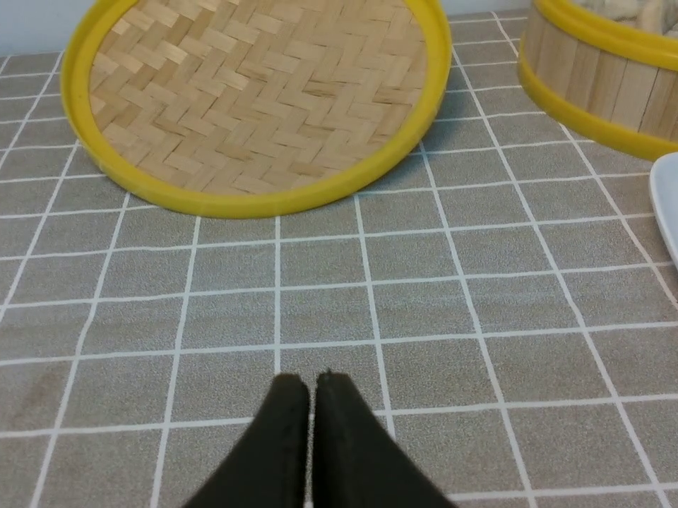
[request] Would you say pixel column 23, row 75 or pixel column 144, row 299 is farther from the camera?
A) pixel column 23, row 75
B) pixel column 144, row 299
[reply] A
[request] Would you say pixel column 118, row 370 or pixel column 608, row 32 is farther from the camera?
A) pixel column 118, row 370
B) pixel column 608, row 32
[reply] B
[request] Would you say pixel column 662, row 331 or pixel column 335, row 479 is farther from the camera?
A) pixel column 662, row 331
B) pixel column 335, row 479
[reply] A
